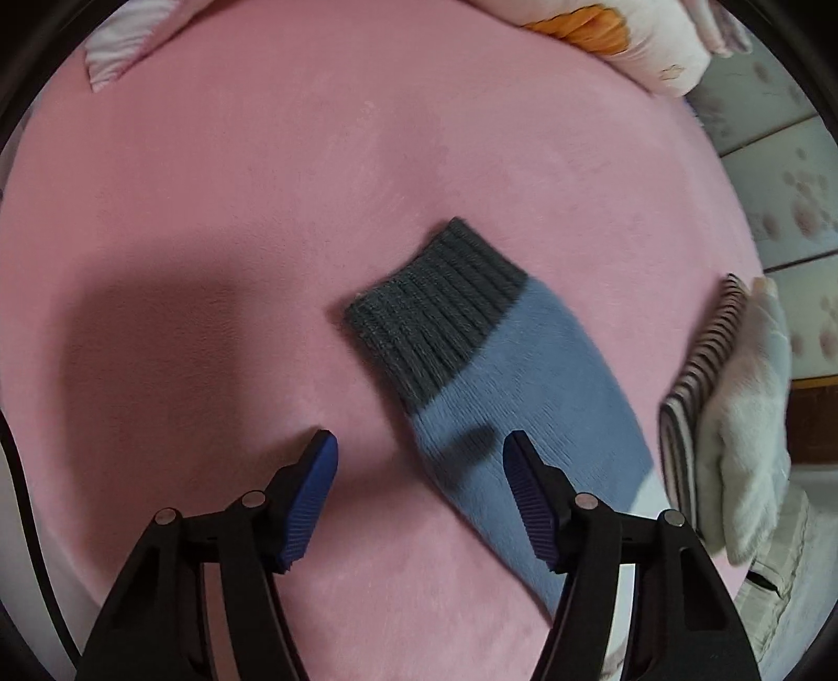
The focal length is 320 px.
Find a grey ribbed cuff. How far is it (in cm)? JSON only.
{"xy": [423, 325], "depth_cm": 13.9}
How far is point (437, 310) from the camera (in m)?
0.142
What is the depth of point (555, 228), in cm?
19.0
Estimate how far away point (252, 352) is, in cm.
11.8
